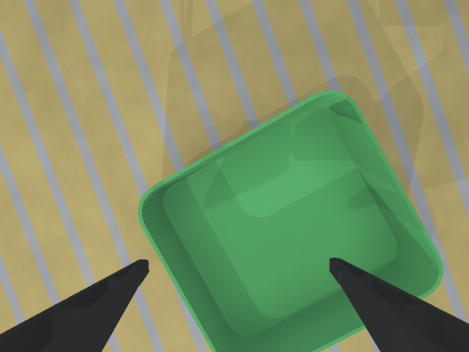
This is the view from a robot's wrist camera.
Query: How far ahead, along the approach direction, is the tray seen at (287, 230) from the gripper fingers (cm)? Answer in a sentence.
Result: The along-axis distance from the fingertips to the tray seen at (287, 230) works out to 6.1 cm.
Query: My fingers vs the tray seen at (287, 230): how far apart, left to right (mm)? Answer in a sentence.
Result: The side-to-side move that centers the gripper on the tray seen at (287, 230) is 40 mm right.
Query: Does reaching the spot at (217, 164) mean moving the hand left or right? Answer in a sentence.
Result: Aligning the TCP with the spot at (217, 164) requires a shift to the left.
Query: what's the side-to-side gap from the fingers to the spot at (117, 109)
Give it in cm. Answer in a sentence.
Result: Relative to the jaws, the side-to-side position of the spot at (117, 109) is 10.1 cm left.
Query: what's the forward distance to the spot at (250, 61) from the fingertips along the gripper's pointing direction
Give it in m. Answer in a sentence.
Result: Counting only the direction the gripper points, the spot at (250, 61) is ahead of the jaw tips by 0.077 m.
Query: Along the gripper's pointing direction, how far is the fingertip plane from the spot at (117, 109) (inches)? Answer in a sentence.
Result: The gripper's remaining advance to be level with the spot at (117, 109) is 3.0 in.
